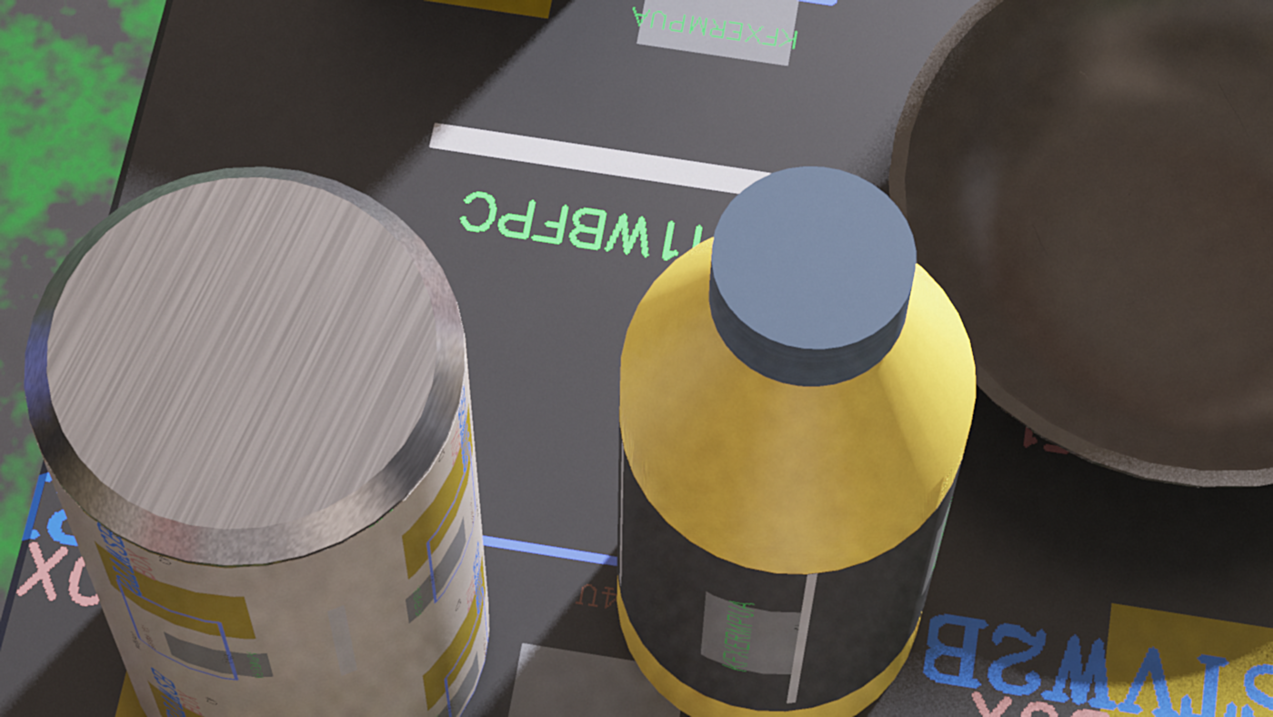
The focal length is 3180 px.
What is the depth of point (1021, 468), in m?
0.60
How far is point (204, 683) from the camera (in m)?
0.51
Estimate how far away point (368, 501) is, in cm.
46.4
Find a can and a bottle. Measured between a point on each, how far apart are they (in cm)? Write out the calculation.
Can: at (267, 449), depth ~ 46.6 cm
Bottle: at (787, 453), depth ~ 48.0 cm
Offset in the image plane ~ 7.7 cm
Depth offset = 48.0 - 46.6 = 1.4 cm
Straight-line distance = sqrt(offset in the image plane**2 + depth offset**2) = sqrt(7.7**2 + 1.4**2) = 7.8 cm
